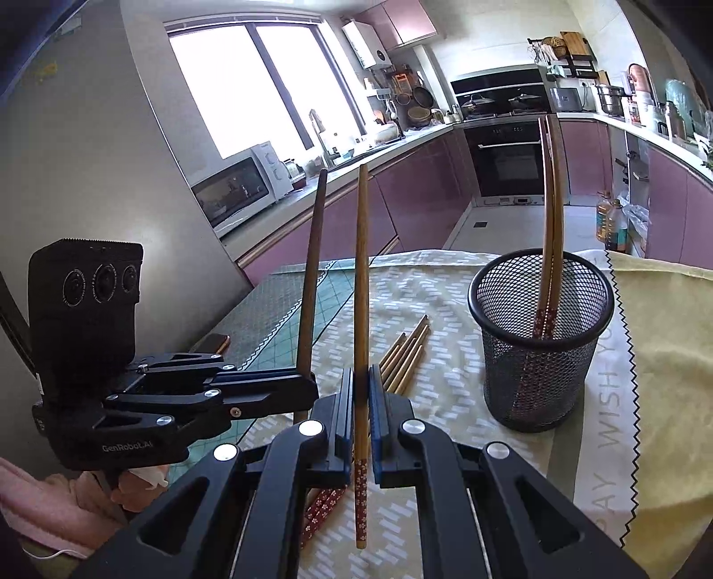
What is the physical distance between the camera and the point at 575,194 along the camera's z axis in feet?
5.13

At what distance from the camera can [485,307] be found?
157 millimetres

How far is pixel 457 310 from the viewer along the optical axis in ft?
0.90

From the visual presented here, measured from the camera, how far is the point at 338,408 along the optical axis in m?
0.09

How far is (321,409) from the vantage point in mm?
92

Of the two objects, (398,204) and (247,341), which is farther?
(398,204)

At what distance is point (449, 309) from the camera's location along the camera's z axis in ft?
0.93

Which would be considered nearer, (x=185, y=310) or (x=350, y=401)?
(x=350, y=401)

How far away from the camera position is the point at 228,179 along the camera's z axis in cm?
79.1

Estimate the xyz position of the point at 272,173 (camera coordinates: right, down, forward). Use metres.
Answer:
(-0.324, -0.512, 0.907)

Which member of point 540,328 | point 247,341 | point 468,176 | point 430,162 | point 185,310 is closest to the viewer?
point 540,328

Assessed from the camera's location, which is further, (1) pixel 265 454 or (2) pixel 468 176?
(2) pixel 468 176

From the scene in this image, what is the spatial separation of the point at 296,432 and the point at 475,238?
2.00 meters

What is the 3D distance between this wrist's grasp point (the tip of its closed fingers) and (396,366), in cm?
12.7

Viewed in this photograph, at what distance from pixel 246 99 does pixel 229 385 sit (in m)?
1.81

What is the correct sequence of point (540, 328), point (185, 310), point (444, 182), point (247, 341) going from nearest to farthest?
point (540, 328) → point (247, 341) → point (185, 310) → point (444, 182)

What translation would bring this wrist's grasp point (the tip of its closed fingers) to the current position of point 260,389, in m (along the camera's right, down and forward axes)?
(-0.047, 0.001, -0.011)

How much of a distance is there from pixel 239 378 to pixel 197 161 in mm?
1267

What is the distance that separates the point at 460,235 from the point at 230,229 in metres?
1.64

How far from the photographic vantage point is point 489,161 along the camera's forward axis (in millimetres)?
1847

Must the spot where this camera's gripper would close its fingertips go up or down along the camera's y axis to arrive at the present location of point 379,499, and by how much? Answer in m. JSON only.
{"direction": "down", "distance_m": 0.099}

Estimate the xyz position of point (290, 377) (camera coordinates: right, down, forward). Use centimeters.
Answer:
(-3.2, 3.2, 12.3)

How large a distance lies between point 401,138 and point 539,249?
2.04 m

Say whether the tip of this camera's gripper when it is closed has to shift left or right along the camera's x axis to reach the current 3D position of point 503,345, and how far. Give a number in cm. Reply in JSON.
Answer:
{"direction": "right", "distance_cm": 7.2}

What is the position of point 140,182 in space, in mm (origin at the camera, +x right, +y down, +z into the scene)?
(-434, -250, 370)

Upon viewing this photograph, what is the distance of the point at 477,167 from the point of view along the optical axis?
1943 mm

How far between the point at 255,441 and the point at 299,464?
0.22m
